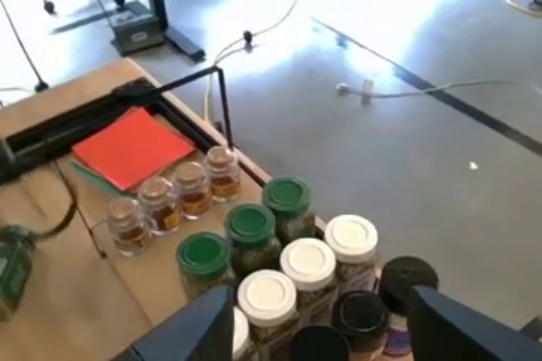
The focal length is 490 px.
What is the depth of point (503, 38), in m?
2.482
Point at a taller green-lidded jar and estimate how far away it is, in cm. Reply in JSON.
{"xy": [287, 193], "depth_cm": 43.9}
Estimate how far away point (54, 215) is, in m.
0.640
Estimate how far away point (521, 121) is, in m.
2.021
